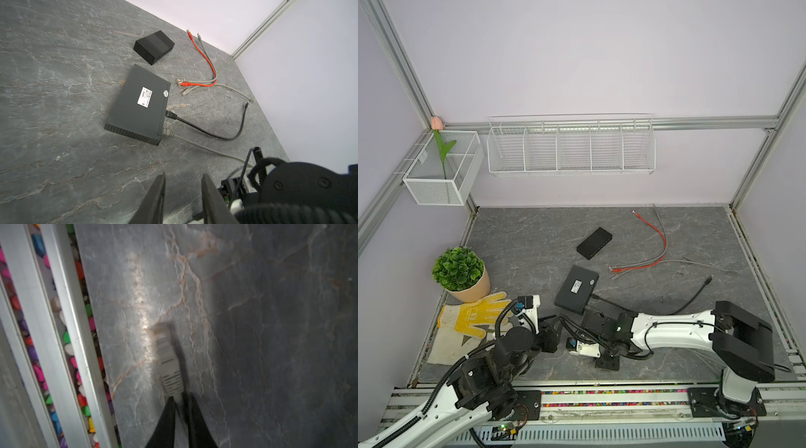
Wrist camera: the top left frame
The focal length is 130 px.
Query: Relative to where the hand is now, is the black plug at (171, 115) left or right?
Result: left
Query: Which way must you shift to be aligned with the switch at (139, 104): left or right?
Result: left
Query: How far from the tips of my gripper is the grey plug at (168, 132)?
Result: 180 millimeters
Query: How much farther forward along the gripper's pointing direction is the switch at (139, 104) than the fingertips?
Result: 174 millimeters
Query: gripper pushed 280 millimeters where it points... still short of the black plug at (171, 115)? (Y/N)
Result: N
